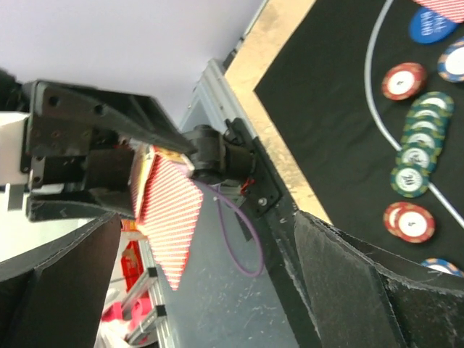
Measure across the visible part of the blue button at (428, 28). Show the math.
Real span ≈ 4.5 cm
Opposite edges: (411, 19), (445, 37)
Apparent span = √((445 - 411)² + (37 - 19)²) = 38 px
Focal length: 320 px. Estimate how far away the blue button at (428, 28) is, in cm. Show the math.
Distance from the camera = focal length · real span / apparent span = 320 · 4.5 / 38 = 37.9 cm
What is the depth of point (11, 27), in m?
0.559
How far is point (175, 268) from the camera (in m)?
0.189
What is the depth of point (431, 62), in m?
0.347
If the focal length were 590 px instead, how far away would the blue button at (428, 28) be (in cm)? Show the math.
Distance from the camera = focal length · real span / apparent span = 590 · 4.5 / 38 = 69.9 cm
